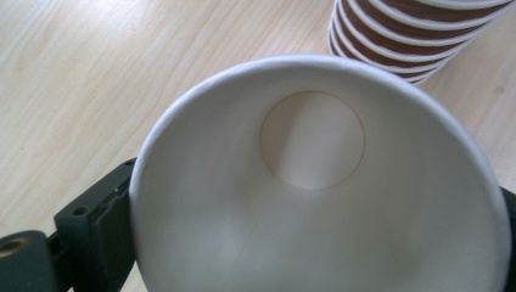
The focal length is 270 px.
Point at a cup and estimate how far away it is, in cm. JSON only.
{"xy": [315, 183], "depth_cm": 15.0}
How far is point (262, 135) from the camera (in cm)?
14.5
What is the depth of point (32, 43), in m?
0.225
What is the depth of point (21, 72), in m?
0.219
